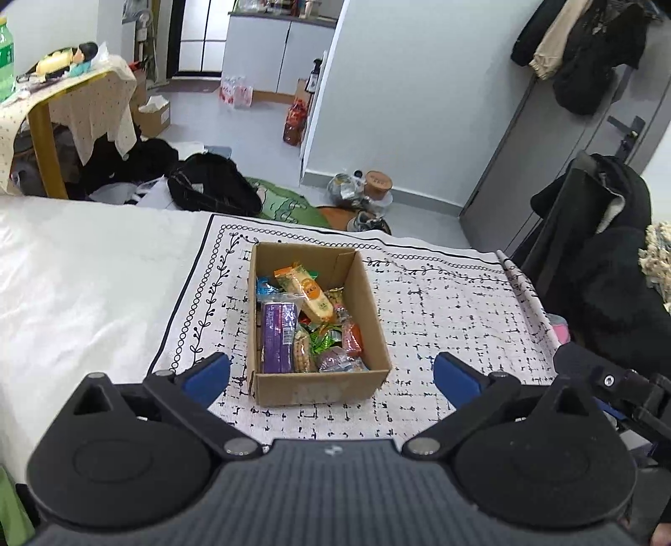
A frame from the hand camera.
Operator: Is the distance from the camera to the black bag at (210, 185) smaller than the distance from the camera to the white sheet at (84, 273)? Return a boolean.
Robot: False
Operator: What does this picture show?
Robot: A robot gripper faces an open cardboard box of colourful packets on a patterned cloth over a bed, with a cluttered room behind it.
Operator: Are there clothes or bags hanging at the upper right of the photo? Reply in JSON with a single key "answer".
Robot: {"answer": "yes"}
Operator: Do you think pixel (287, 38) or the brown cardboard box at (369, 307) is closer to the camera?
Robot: The brown cardboard box at (369, 307) is nearer the lens.
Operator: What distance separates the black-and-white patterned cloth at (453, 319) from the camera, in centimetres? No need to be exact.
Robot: 51 centimeters, roughly.
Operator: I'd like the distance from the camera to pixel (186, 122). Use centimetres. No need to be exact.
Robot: Its depth is about 171 centimeters.
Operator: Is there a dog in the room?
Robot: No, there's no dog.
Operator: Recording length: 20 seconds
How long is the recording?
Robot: The recording is 20 seconds long.
